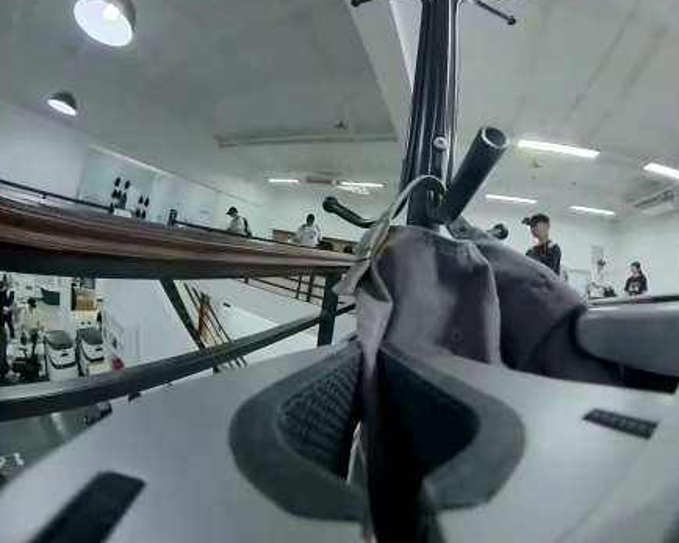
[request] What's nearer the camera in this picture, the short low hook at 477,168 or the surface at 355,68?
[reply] The short low hook at 477,168 is closer.
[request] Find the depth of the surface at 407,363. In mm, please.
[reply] Estimated at 88 millimetres.
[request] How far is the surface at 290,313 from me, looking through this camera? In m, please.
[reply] Somewhere near 3.83 metres.
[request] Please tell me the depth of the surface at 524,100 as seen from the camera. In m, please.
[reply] Approximately 2.07 metres.
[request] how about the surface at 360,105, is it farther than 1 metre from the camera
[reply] yes
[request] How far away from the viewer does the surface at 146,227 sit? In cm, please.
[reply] Its depth is about 29 centimetres.
